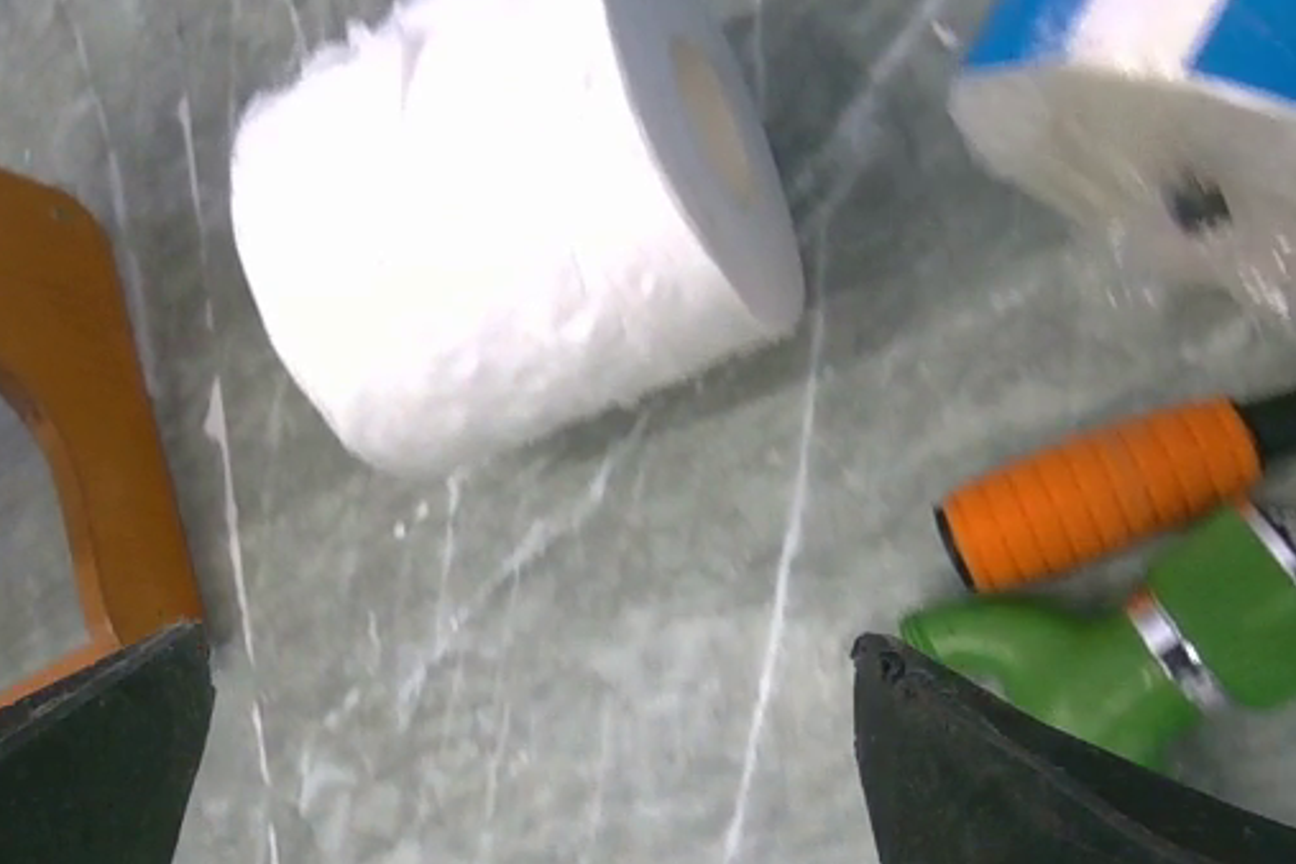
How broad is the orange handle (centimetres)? around 2.6 centimetres
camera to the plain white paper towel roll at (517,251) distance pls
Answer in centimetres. around 22.8 centimetres
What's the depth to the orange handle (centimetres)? around 23.1 centimetres
